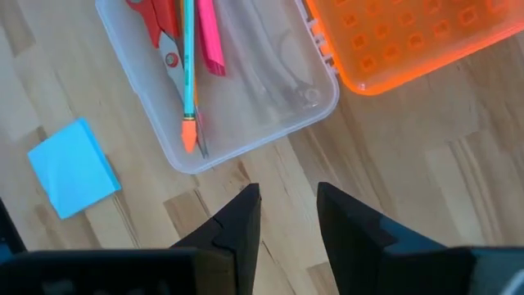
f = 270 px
Looking at the gripper, you'd find the thin pencil located at x=188, y=74 off to the left in this shot.
As the camera sees it, getting the thin pencil located at x=188, y=74 to the pink pen located at x=208, y=34 takes a move of 0.6 inches to the right, 1.1 inches up and 0.1 inches back.
